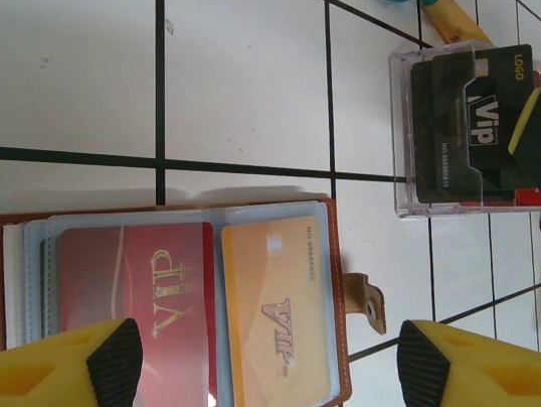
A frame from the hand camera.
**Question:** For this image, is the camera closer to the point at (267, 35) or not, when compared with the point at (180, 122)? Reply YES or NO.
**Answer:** NO

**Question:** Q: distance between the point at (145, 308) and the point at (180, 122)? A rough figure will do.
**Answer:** 7 cm

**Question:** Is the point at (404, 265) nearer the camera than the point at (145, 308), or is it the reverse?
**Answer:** the point at (145, 308)

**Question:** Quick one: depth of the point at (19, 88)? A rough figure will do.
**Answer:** 12 cm

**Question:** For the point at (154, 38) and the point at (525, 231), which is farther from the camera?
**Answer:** the point at (525, 231)

